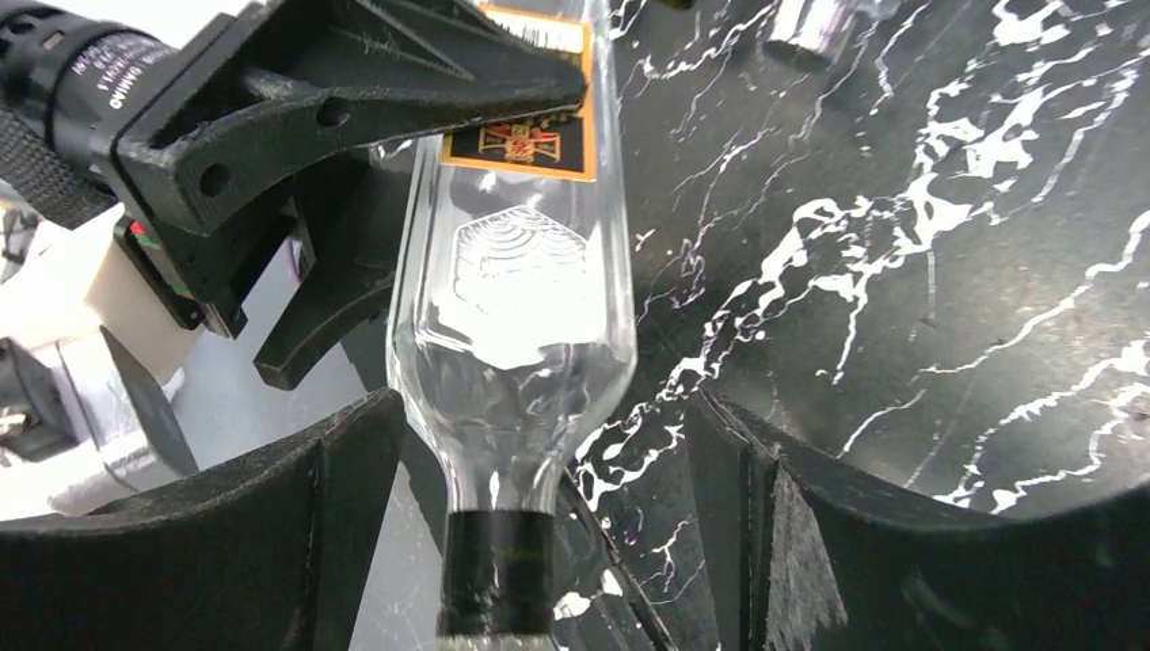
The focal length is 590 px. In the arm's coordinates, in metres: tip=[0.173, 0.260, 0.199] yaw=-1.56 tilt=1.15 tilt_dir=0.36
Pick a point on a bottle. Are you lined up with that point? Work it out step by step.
Bottle: at (513, 299)
Where the gripper would land if it went straight down: (545, 401)
Gap right in the picture ≈ -0.004 m
Gap up in the picture ≈ 0.025 m
Picture right, in the arm's axes = (cos(yaw), sin(yaw)) = (cos(-1.56), sin(-1.56)) = (0.011, -1.000)
Picture up, in the arm's axes = (-sin(yaw), cos(yaw)) = (1.000, 0.011)
Move = gap right × picture right + gap up × picture up = -0.004 × (0.011, -1.000) + 0.025 × (1.000, 0.011) = (0.025, 0.004) m
Target = tip + move = (0.173, 0.260) + (0.025, 0.004) = (0.198, 0.264) m
Distance to move = √(0.025² + 0.004²) = 0.025 m
Lined up (within 0.02 m)? 0.025 ≥ 0.02, so no
